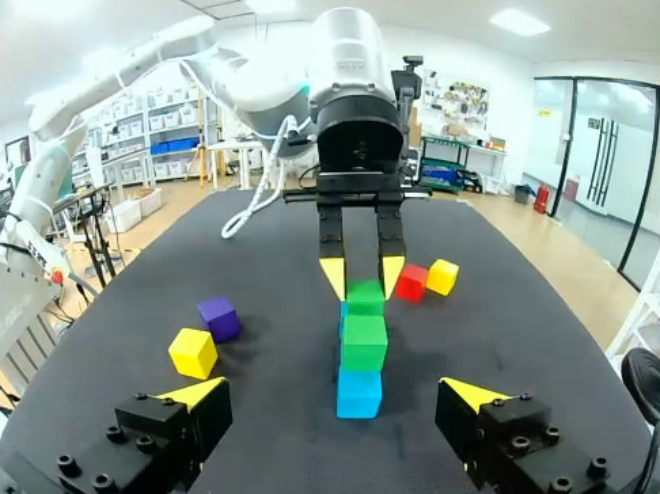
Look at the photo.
Given that the green cube located at (364, 339) won't move, must the purple cube located at (216, 311) go left or right to reach it? Answer: Right
If the yellow cube located at (192, 349) were picked up and set down at the green cube located at (364, 339), which way would it have moved across the image: left or right? Answer: Right
Going by the photo, to move the red cube located at (412, 278) to where the purple cube located at (216, 311) is, would you go right or left? Answer: Left
Is the red cube located at (412, 278) closer to the camera or farther from it than the green cube located at (364, 339)? Answer: Farther
Is the green cube located at (364, 339) skinnier than 2 inches? Answer: Yes
Camera-relative depth: does the yellow cube located at (192, 349) move closer or farther to get to the red cube located at (412, 278)? Answer: Farther
